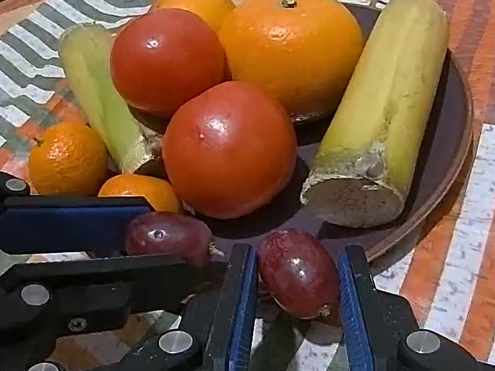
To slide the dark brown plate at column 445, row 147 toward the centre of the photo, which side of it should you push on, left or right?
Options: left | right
right
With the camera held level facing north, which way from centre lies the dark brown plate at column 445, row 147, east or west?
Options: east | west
east
